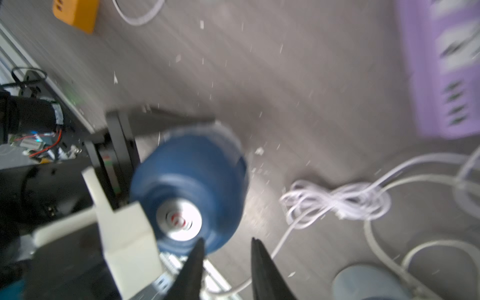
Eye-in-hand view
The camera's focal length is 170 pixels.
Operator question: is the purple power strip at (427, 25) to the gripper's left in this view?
No
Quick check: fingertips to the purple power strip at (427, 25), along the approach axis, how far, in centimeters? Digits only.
13.1
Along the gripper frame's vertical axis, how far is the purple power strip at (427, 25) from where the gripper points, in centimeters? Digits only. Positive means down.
-11.6
